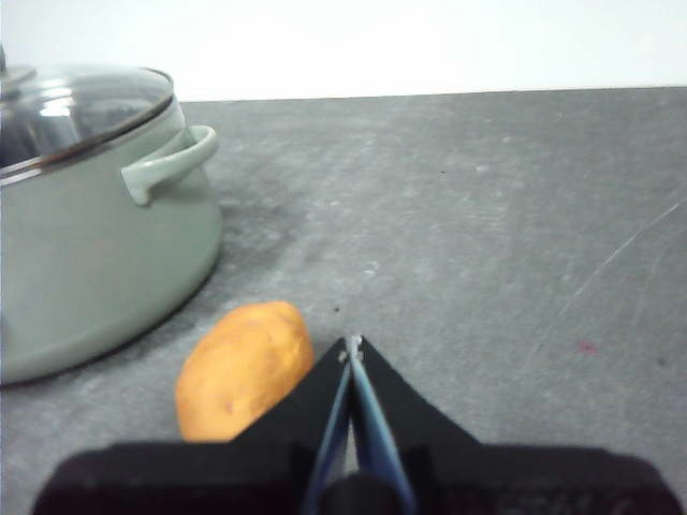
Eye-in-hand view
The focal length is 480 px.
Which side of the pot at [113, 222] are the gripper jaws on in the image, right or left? right
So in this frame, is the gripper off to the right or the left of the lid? right
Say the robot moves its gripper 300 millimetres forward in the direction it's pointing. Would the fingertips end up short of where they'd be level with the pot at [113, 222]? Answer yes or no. no
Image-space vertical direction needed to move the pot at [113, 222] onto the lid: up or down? up
